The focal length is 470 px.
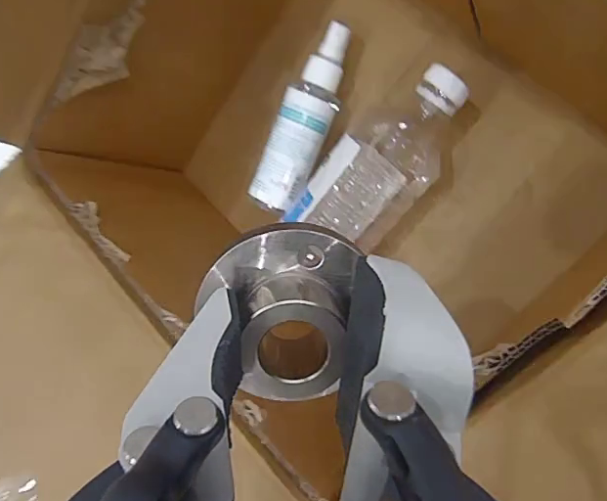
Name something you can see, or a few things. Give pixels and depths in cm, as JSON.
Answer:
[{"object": "metal collar", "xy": [277, 268], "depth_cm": 12.7}]

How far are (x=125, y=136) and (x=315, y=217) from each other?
0.525 feet

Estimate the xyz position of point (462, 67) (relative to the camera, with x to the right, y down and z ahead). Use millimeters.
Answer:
(105, -122, 332)

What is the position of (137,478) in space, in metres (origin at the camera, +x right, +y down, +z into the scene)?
(-0.027, 0.037, 0.070)

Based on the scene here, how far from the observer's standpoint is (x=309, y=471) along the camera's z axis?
0.766 ft

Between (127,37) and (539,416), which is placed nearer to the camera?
(539,416)

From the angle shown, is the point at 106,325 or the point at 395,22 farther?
the point at 395,22

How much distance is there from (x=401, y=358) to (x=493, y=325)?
258 millimetres

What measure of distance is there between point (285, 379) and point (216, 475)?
0.048 metres

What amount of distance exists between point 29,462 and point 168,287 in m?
0.120

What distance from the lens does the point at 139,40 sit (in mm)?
312

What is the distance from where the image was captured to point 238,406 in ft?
0.786

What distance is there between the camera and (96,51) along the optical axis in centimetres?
29.5

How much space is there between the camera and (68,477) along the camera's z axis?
0.225 metres

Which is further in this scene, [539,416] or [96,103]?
[96,103]

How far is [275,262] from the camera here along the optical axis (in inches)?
4.98

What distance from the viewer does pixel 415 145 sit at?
0.314 m

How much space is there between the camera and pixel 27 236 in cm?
28.3
